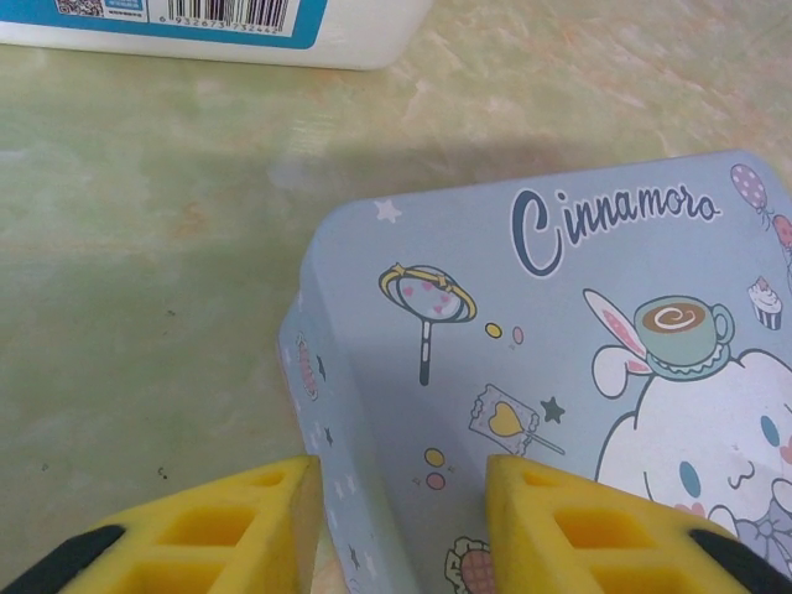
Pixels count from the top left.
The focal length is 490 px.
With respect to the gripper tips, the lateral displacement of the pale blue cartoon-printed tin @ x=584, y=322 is 4.3 cm right.
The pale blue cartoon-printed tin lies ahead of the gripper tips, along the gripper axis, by 2.9 cm.
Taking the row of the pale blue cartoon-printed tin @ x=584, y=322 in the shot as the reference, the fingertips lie below it.
